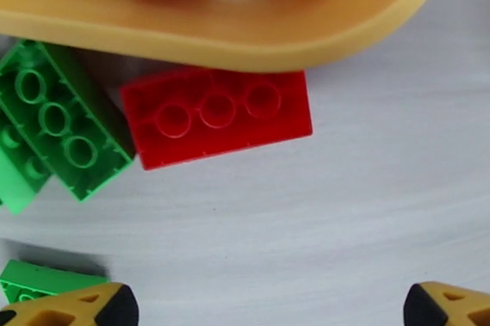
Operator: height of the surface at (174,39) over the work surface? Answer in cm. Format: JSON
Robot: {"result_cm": 6.6}
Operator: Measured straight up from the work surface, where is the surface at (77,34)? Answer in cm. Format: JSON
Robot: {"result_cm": 6.5}
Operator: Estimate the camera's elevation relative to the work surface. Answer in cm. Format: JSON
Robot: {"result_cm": 14.3}
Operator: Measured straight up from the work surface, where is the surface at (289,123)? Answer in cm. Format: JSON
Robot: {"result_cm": 2.3}
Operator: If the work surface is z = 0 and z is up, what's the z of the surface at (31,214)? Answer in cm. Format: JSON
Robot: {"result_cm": 0.0}
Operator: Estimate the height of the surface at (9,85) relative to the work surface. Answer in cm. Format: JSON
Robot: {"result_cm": 1.9}
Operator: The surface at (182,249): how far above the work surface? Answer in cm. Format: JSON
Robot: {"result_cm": 0.0}
